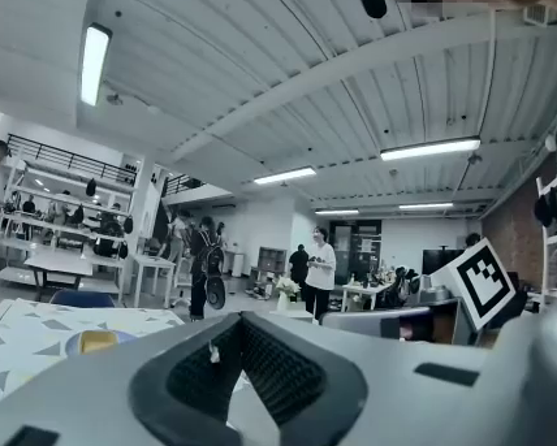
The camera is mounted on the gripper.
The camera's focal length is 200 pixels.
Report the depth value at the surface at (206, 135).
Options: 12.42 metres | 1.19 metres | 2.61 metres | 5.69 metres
2.61 metres
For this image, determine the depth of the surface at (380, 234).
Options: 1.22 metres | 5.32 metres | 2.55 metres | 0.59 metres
5.32 metres
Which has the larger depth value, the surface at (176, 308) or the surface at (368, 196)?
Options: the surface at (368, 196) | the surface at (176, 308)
the surface at (368, 196)
